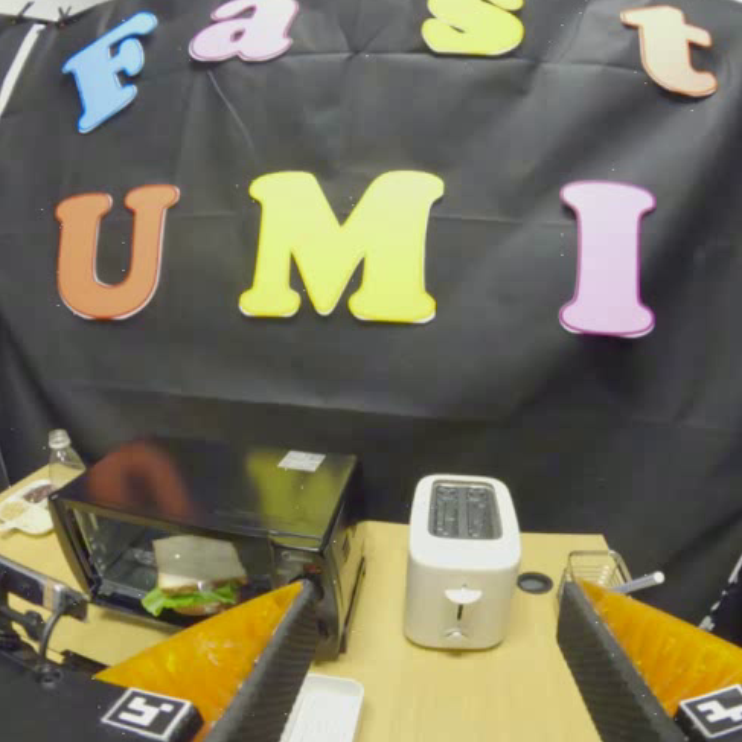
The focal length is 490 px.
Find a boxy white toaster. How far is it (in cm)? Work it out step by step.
Pixel: (463, 534)
Edges: (408, 560), (518, 565)
Size in pixels = √((518 − 408)² + (565 − 560)²) = 110 px
Actual size ≈ 11.2 cm
Depth = focal length × actual size / size in pixels = 490 × 11.2 / 110 = 49.9 cm
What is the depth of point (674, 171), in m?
0.67
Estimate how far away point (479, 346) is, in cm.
78.9
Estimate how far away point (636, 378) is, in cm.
77.5
